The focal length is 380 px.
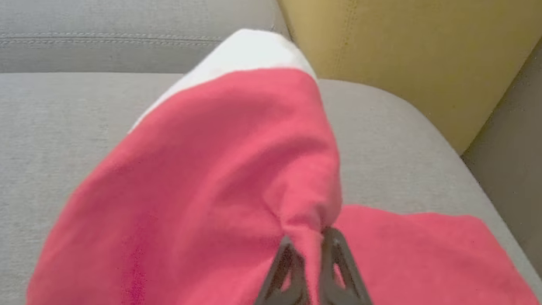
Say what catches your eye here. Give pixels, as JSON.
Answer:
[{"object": "garment", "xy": [183, 242]}]

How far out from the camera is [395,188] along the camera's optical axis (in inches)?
11.45

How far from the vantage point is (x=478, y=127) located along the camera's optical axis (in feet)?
1.882

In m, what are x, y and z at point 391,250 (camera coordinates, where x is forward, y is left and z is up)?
(0.206, -0.068, -0.055)

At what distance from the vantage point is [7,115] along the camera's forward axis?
0.299 metres

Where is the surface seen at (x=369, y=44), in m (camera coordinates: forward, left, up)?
(0.462, -0.116, 0.126)

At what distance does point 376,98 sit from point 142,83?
22.8cm

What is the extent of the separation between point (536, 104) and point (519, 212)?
0.165 meters

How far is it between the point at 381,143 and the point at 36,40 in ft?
1.252

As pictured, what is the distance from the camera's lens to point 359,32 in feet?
1.508

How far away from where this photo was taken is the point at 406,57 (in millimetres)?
472

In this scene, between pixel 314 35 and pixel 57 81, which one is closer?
pixel 57 81

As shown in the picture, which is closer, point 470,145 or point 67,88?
point 67,88

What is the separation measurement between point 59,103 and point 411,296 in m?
0.292

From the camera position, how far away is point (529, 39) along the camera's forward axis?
0.478 m

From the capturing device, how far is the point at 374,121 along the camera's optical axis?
1.192ft

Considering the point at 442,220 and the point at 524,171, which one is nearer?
the point at 442,220

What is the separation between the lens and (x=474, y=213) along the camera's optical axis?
0.284 meters
